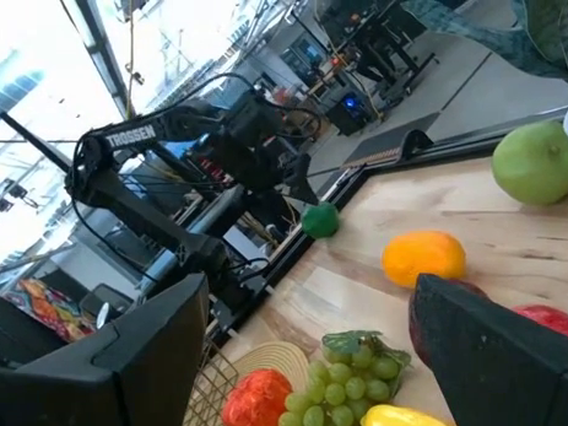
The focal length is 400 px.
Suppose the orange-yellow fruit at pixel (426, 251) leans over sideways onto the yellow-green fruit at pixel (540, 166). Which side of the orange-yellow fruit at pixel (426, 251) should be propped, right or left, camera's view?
right
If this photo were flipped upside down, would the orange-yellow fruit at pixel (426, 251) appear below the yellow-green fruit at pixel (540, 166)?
no
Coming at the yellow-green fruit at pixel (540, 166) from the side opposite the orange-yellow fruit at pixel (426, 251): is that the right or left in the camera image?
right
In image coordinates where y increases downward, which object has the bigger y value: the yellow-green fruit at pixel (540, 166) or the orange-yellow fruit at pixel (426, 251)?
the orange-yellow fruit
